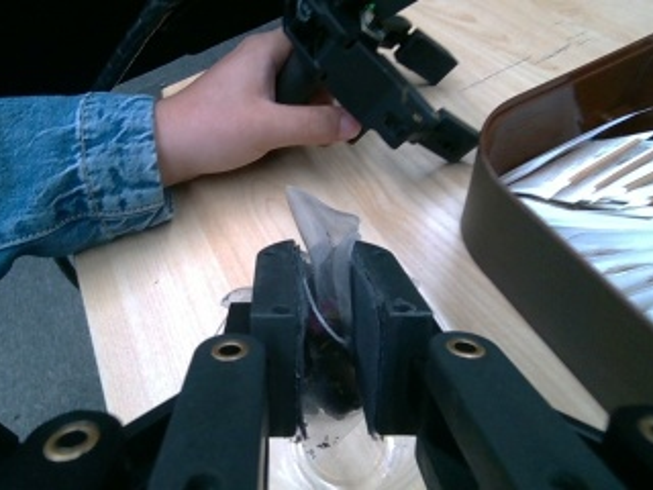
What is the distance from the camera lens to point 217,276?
0.828ft

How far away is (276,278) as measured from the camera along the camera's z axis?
0.087 meters

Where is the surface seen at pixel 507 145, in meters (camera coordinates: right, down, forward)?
(0.090, -0.050, 0.233)

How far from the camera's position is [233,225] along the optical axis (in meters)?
0.273

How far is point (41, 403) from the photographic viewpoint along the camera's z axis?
1.022 meters

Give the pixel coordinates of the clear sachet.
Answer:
(321, 268)

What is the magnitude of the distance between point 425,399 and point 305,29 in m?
0.199

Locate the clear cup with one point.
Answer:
(333, 464)

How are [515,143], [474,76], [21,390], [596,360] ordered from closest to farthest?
1. [596,360]
2. [515,143]
3. [474,76]
4. [21,390]

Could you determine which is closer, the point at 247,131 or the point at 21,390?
the point at 247,131

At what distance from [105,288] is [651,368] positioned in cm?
26.1

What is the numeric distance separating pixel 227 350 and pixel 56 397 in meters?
1.212

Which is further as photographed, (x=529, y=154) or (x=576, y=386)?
(x=529, y=154)

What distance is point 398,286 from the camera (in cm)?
8.5

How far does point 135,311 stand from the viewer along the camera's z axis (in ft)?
0.800

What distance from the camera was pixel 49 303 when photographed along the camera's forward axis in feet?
3.895

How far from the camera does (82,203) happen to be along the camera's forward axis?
230 mm

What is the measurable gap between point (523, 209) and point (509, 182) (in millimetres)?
57

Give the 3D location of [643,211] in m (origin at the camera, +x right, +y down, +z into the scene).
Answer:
(0.136, -0.015, 0.204)
